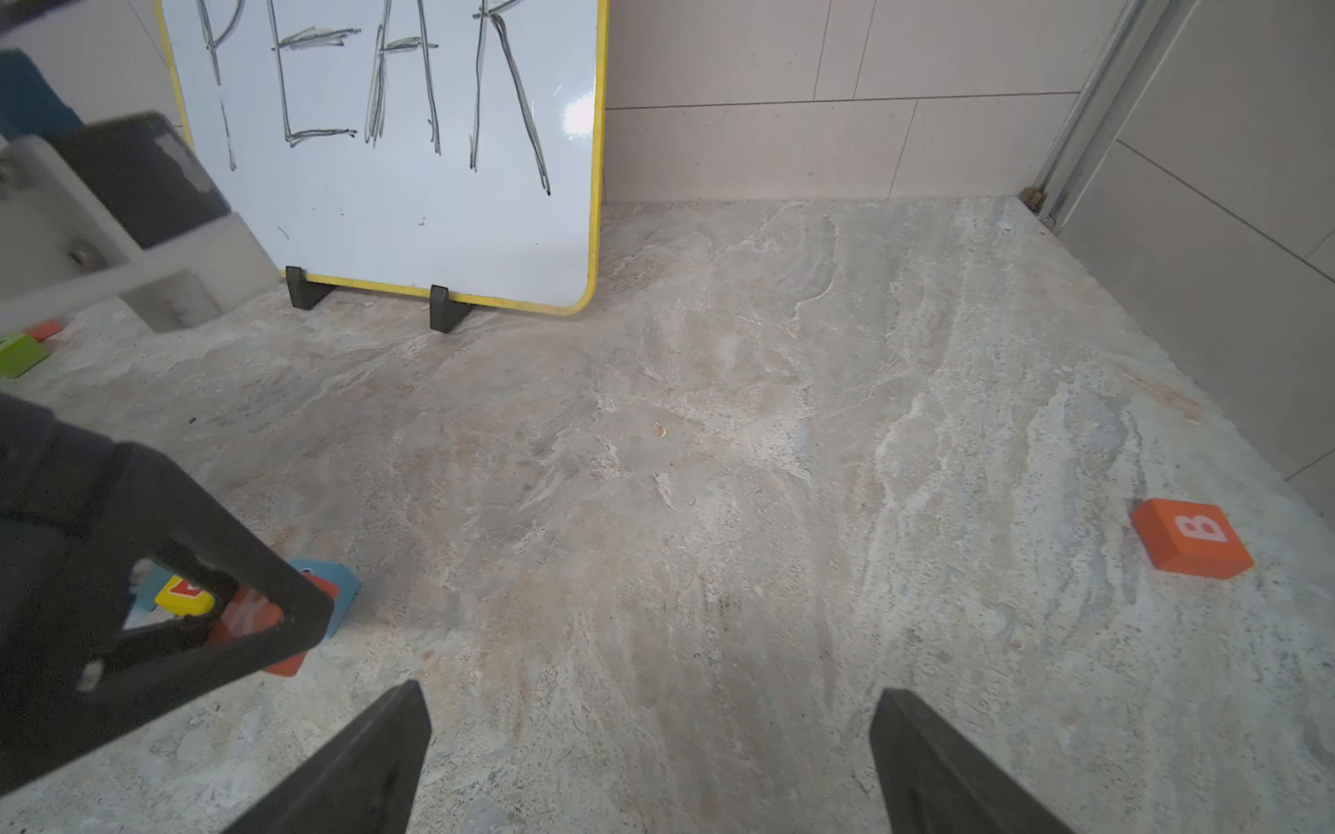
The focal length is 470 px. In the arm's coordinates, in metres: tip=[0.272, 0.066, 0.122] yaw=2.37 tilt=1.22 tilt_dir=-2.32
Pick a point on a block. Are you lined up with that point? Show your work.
Block: at (1189, 536)
Where the gripper would land, going straight down: (669, 807)
Gap right in the picture ≈ 0.251 m
Gap up in the picture ≈ 0.096 m
Picture right, in the arm's axes = (cos(yaw), sin(yaw)) = (cos(2.37), sin(2.37)) = (-0.717, 0.697)
Picture up, in the arm's axes = (-sin(yaw), cos(yaw)) = (-0.697, -0.717)
Move = gap right * picture right + gap up * picture up = 0.251 * (-0.717, 0.697) + 0.096 * (-0.697, -0.717) = (-0.247, 0.106) m
Goal = tip + move = (0.272, 0.066) + (-0.247, 0.106) = (0.025, 0.172) m
Length of the move = sqrt((-0.247)^2 + 0.106^2) = 0.269 m
Lined up (within 0.02 m)? 0.269 >= 0.02, so no
